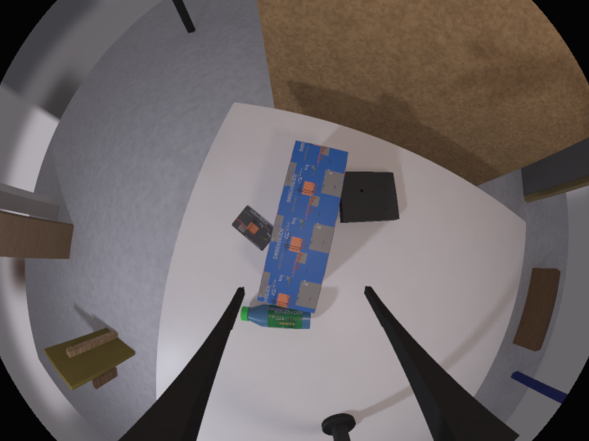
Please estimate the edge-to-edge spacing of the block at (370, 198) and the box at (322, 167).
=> 0.2 inches
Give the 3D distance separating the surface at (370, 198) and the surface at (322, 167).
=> 6.0 inches
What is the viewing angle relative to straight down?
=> 7°
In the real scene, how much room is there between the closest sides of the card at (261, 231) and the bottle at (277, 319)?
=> 4.2 inches
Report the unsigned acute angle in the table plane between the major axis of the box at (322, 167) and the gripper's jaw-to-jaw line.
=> 77°
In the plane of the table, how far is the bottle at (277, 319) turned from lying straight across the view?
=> 2°
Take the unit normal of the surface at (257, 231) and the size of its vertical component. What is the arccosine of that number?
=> 0°
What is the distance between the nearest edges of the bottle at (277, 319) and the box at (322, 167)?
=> 0.9 inches
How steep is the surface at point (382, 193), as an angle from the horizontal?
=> 0°
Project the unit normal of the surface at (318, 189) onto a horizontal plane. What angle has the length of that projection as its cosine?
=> 90°
